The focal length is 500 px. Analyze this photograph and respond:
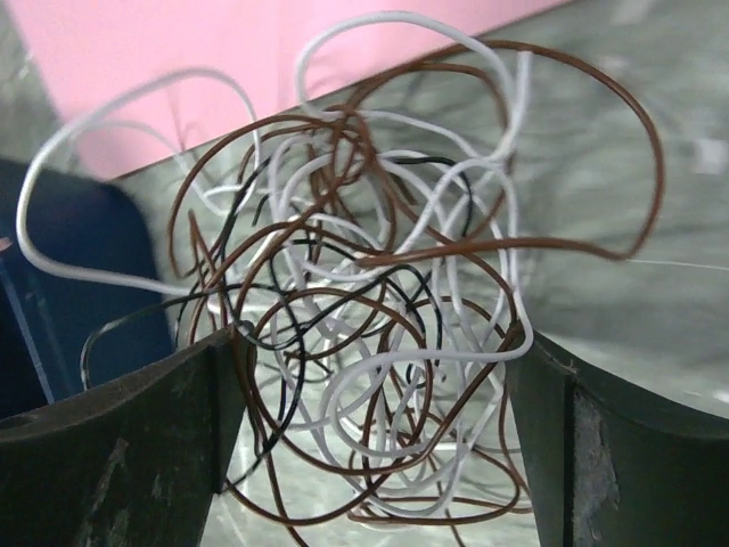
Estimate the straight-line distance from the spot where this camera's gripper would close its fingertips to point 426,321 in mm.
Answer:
25

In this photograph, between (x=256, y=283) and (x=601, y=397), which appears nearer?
(x=601, y=397)

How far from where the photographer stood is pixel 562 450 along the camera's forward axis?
0.310 feet

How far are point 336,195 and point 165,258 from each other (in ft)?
0.366

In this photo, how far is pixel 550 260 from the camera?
14.1 centimetres

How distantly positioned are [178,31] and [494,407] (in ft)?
0.572

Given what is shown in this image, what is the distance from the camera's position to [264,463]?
0.876 ft

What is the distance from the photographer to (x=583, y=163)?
12.6 cm

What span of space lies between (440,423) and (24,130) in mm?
249

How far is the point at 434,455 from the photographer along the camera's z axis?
19.5 centimetres

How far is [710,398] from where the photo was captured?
13.2 cm

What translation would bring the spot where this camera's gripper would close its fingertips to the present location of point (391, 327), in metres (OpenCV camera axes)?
(0.004, 0.000, 0.015)

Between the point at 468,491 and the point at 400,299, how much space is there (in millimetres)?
91

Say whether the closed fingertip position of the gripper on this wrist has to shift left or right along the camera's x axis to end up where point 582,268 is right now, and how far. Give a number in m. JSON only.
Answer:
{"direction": "right", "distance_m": 0.058}

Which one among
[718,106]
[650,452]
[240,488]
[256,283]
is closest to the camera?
[650,452]

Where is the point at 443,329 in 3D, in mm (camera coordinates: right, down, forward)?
(26, 18, 159)

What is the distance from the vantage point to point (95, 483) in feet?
0.240

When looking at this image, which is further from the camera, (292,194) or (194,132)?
(194,132)

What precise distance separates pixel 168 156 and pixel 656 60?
0.178m

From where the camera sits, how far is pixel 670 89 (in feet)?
0.360

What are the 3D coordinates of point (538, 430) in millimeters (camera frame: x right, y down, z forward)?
(40, 36, 110)

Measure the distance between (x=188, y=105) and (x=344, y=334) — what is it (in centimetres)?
10.5

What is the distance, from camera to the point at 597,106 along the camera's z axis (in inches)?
4.69

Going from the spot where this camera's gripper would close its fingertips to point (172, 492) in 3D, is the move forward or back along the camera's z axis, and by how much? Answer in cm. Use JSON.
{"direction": "back", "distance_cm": 5.3}

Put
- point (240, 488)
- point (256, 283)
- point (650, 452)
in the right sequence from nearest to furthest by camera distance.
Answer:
point (650, 452) → point (256, 283) → point (240, 488)

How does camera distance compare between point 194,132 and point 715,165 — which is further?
point 194,132

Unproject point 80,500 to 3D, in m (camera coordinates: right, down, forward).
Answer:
(-0.039, 0.031, 0.070)
